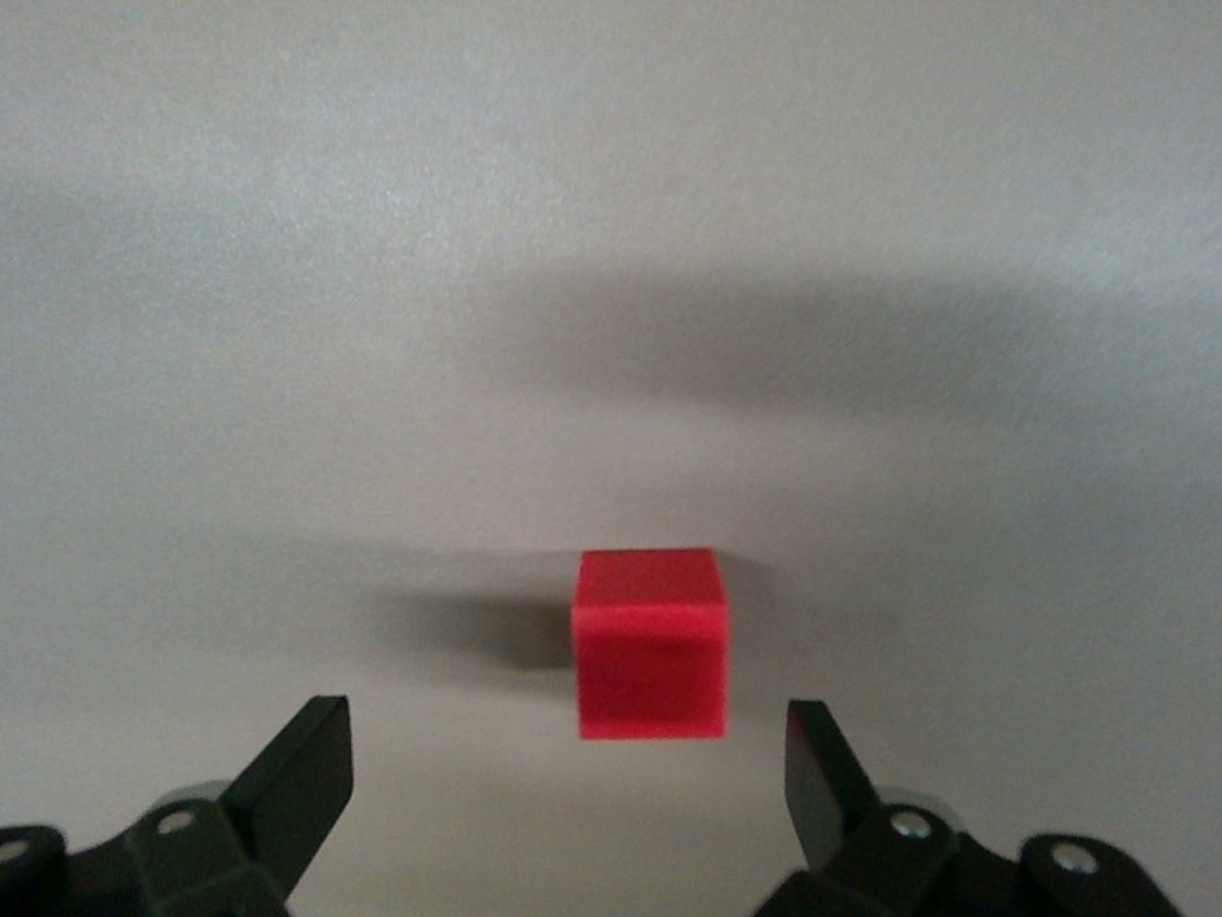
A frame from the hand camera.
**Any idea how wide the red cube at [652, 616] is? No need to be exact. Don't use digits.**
Thirty-two millimetres.

